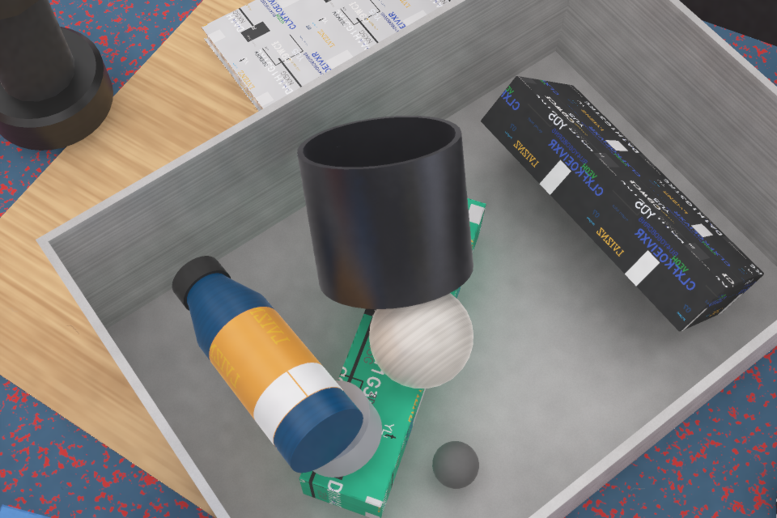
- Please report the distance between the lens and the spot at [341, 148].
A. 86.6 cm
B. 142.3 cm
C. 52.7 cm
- C
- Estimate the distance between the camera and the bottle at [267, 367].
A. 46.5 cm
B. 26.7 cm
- A
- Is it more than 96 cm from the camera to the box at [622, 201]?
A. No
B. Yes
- A
